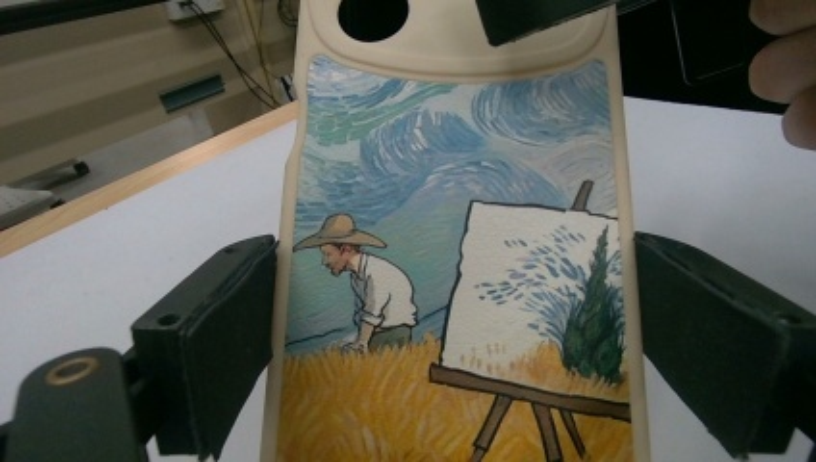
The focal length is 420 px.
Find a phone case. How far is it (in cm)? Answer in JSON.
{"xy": [457, 332], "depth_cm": 8.0}
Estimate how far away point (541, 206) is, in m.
0.084
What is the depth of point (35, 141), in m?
1.112
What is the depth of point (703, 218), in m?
0.259
